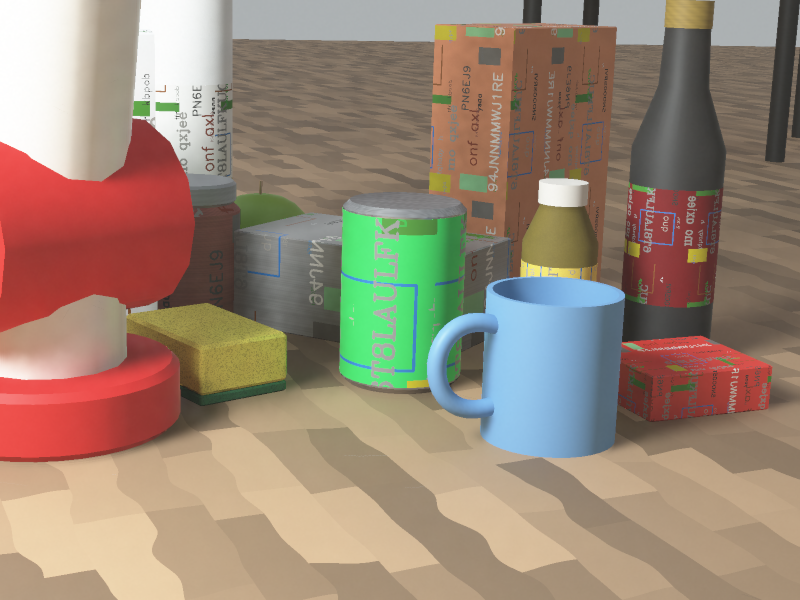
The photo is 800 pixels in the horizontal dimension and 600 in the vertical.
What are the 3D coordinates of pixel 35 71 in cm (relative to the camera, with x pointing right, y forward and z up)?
(-17.2, 63.2, 10.8)

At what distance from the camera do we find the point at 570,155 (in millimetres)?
1016

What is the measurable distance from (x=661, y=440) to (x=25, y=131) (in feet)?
1.200

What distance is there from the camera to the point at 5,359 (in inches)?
26.61

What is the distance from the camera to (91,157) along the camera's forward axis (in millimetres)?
658

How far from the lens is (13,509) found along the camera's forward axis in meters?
0.601

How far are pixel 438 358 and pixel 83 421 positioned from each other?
179mm

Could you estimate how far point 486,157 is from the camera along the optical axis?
3.124ft

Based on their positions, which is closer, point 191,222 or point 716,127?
point 191,222

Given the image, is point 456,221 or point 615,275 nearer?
point 456,221

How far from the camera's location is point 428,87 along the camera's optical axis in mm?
3167

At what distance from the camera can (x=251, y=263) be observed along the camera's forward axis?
92.0cm

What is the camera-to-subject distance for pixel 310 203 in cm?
145.7

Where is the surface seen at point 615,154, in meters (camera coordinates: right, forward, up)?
(0.319, 1.982, 0.215)

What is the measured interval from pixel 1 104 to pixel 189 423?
197mm

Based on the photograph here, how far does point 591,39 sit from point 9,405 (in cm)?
55.4

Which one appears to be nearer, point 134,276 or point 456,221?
point 134,276
